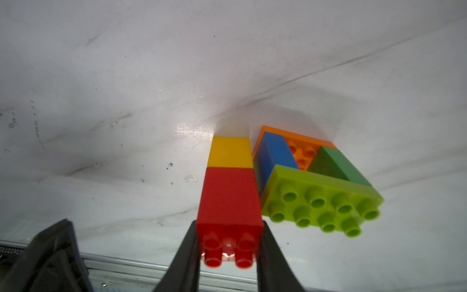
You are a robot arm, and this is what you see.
Question: Camera-to-yellow brick at x=230, y=151 range?
Answer: Looks like 12.3 centimeters.

Question: teleop here, will the red brick at x=229, y=202 fit between the pads at 7 centimeters open? Answer yes or no.
Answer: yes

Question: Need depth of the bench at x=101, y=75 from the camera.
Answer: Its depth is about 12.2 centimeters.

